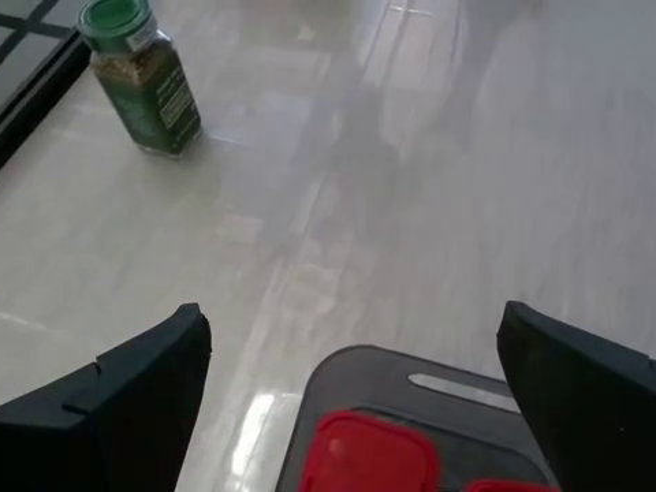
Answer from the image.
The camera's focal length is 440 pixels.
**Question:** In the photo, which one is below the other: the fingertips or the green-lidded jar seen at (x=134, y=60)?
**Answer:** the fingertips

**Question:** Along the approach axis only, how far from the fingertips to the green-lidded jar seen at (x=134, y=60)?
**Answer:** 8.1 inches

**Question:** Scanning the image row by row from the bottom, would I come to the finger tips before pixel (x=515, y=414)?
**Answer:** no

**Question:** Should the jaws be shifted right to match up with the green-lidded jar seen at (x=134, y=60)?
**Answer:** no

